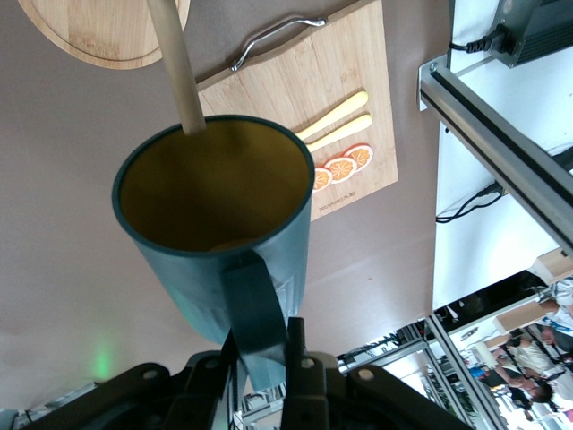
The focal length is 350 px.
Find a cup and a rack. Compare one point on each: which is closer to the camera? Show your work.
Cup: at (215, 206), depth: about 19.8 cm
Rack: at (175, 72), depth: about 12.8 cm
Comparison: 12.8 < 19.8
Closer: rack
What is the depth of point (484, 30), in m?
0.473
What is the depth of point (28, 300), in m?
0.587
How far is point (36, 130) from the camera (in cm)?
37.5
